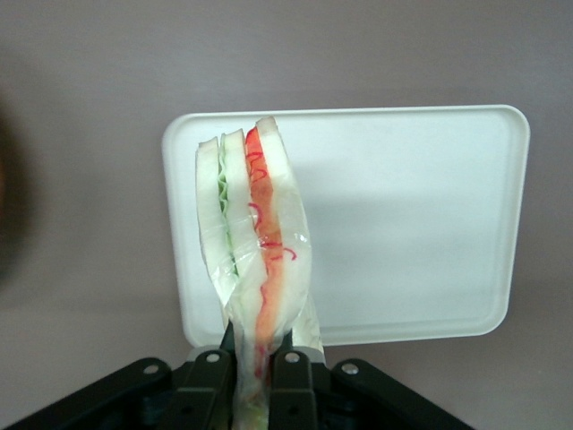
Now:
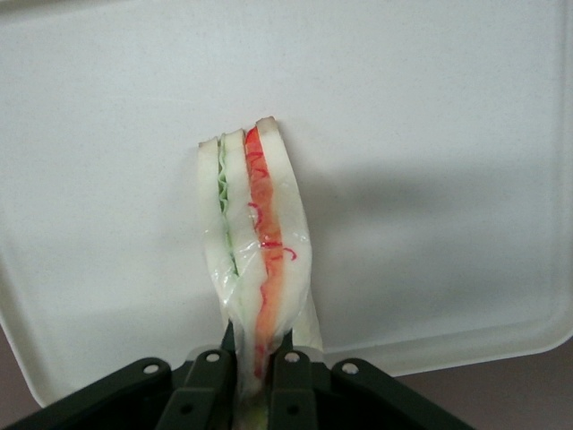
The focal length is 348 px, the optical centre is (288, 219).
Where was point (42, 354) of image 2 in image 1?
[192, 306]
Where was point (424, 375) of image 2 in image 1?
[415, 344]
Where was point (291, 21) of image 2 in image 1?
[377, 143]
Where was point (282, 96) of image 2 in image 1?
[365, 179]
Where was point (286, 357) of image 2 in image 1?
on the gripper
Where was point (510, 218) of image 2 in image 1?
[473, 258]
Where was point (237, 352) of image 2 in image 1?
on the gripper
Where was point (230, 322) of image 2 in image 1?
on the gripper
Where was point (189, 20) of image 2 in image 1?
[325, 133]
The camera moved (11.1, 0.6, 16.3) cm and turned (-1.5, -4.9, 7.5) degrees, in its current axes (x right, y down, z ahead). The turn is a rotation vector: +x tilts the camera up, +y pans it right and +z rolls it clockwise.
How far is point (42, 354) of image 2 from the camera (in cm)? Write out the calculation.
In image 1: (192, 306)
Lens distortion: small
Without the rotation = (192, 306) rotated by (1.5, 4.9, -7.5) degrees = (235, 304)
Parallax in x = 235 - 42 = 193 px
Pixels from centre = 235 - 288 = -53 px
Depth = (focal length × move right - pixels from centre × move ahead) / parallax = (348 × 11.1 - (-53) × 16.3) / 193 = (3862.8 - (-863.9)) / 193 = 4726.7 / 193 = 24.5 cm
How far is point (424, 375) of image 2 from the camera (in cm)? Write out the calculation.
In image 1: (415, 344)
Lens distortion: small
Without the rotation = (415, 344) rotated by (1.5, 4.9, -7.5) degrees = (464, 318)
Parallax in y = 318 - 375 = -57 px
Pixels from centre = 318 - 219 = 99 px
Depth = (focal length × move down - pixels from centre × move ahead) / parallax = (348 × 0.6 - 99 × 16.3) / (-57) = (208.8 - 1613.7) / (-57) = -1404.9 / (-57) = 24.6 cm
